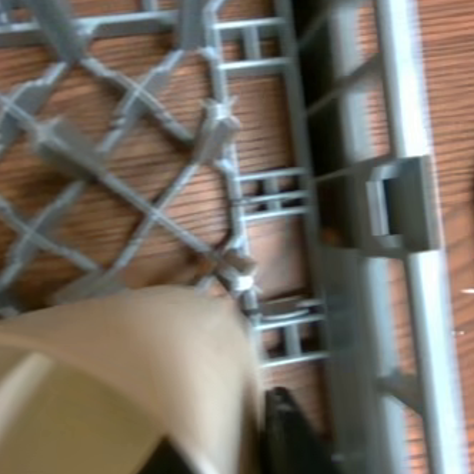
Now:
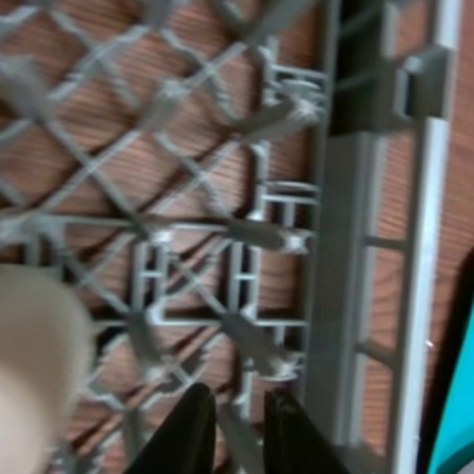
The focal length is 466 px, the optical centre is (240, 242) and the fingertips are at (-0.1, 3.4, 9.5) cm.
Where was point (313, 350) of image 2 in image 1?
[336, 347]
